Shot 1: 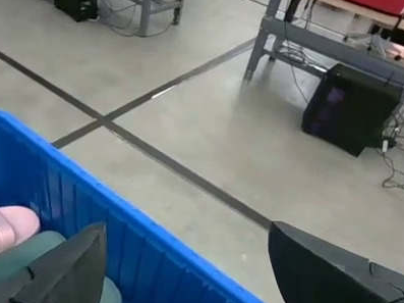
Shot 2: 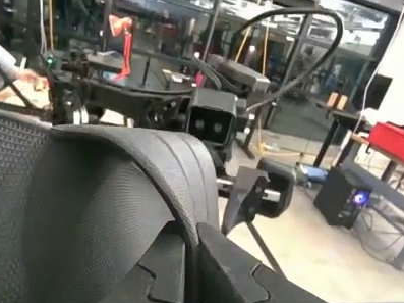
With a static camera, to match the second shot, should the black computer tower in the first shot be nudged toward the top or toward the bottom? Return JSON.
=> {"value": "toward the bottom"}
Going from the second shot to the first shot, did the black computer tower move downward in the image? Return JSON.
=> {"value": "no"}
